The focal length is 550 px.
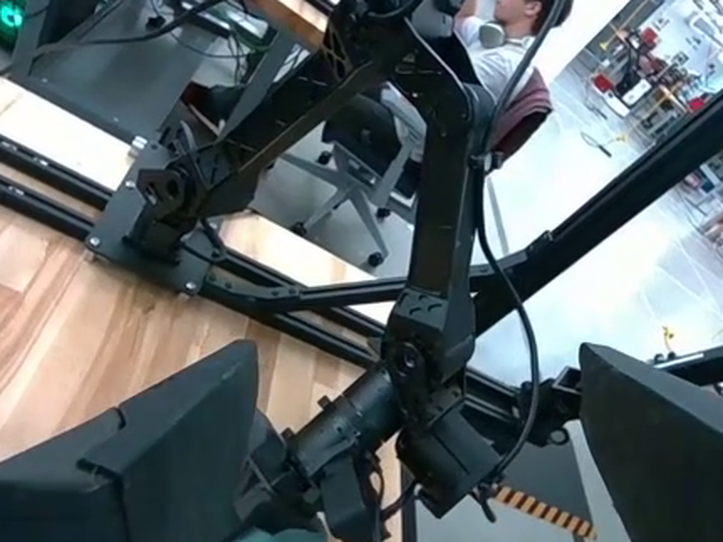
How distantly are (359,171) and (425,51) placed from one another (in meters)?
1.74

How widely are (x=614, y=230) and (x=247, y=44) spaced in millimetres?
2257

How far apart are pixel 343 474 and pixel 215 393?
0.36 m

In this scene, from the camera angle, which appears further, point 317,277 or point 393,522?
point 317,277

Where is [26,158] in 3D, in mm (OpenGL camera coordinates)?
(-362, 121, -595)

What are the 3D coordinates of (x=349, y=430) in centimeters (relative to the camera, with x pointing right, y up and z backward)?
(-0.9, -12.6, -42.9)

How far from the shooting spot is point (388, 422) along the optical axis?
442 millimetres

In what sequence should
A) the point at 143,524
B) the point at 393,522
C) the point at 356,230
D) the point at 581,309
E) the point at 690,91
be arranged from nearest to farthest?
1. the point at 143,524
2. the point at 393,522
3. the point at 356,230
4. the point at 581,309
5. the point at 690,91

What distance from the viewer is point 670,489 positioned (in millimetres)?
75

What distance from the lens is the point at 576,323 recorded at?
3286 mm

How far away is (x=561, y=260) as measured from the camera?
59.0cm

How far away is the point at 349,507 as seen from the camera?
1.340 ft

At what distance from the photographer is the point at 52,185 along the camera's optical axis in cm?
60.9

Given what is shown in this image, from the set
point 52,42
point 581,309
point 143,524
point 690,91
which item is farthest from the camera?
point 690,91

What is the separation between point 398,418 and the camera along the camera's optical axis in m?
0.45

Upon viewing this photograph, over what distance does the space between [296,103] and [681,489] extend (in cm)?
44.9

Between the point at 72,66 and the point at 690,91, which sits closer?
the point at 72,66

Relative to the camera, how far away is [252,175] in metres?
0.54

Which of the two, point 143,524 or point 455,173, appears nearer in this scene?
point 143,524

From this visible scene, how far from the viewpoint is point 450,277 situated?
1.416ft

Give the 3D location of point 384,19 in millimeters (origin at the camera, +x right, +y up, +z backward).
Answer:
(18, 184, -397)

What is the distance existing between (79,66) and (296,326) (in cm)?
165.0

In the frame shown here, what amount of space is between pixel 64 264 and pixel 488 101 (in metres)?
0.45
